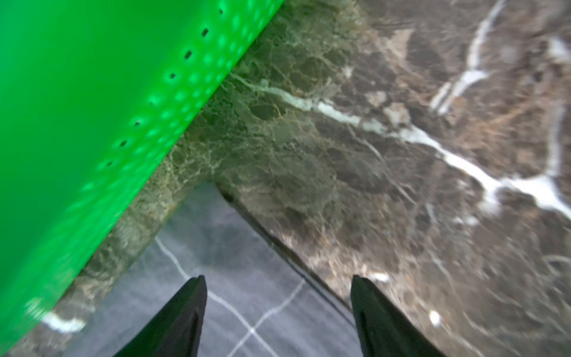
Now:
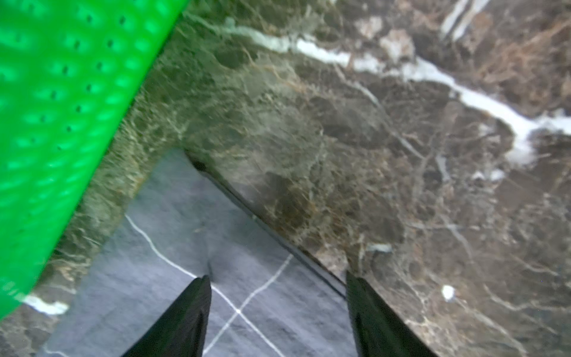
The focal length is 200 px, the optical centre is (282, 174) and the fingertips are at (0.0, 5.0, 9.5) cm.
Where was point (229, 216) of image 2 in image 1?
[251, 243]
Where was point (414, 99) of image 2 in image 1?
[409, 157]
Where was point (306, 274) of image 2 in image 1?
[316, 298]
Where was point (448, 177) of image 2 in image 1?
[434, 220]
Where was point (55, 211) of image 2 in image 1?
[96, 233]
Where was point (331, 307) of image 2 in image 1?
[336, 327]
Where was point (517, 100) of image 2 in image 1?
[486, 164]
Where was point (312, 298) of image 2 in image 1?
[320, 319]
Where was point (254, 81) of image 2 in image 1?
[281, 131]
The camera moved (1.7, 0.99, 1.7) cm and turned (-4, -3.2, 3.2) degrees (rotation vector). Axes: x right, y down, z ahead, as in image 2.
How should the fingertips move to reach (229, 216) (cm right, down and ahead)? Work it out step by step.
In image 1: (251, 243)
Lens distortion: small
Without the rotation = (251, 243) rotated by (4, 3.2, -3.2) degrees = (266, 229)
Shift in x = 266 - 229 = 37 px
Pixels from centre = 266 - 282 = -16 px
Depth = (focal length × move right - pixels from centre × move ahead) / shift = (200 × 1.7 - (-16) × 1.7) / 37 = (340 - (-27.2)) / 37 = 367.2 / 37 = 9.9 cm
Right of the camera = (x - centre x) × depth / focal length = (229 - 282) × 9.9 / 200 = -2.6 cm
Down from the camera = (y - centre y) × depth / focal length = (216 - 174) × 9.9 / 200 = 2.1 cm
From the fingertips = (right, down, depth) - fingertips = (-2.6, 2.1, 9.9) - (0.0, 5.0, 9.5) = (-2.6, -2.9, 0.4) cm
Is that point where the fingertips would close? no
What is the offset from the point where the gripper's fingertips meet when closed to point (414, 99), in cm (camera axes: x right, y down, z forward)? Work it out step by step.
In image 1: (409, 157)
Lens distortion: small
Without the rotation = (409, 157) rotated by (4, 3.2, -3.2) degrees = (425, 134)
Shift in y = 134 - 99 = 35 px
Pixels from centre = 134 - 174 = -40 px
Depth = (focal length × move down - pixels from centre × move ahead) / shift = (200 × 0.99 - (-40) × 1.7) / 35 = (198 - (-68)) / 35 = 266 / 35 = 7.6 cm
Right of the camera ≈ 5.1 cm
Down from the camera ≈ -2.7 cm
From the fingertips = (right, down, depth) - fingertips = (5.1, -2.7, 7.6) - (0.0, 5.0, 9.5) = (5.1, -7.7, -1.9) cm
Is that point where the fingertips would close? no
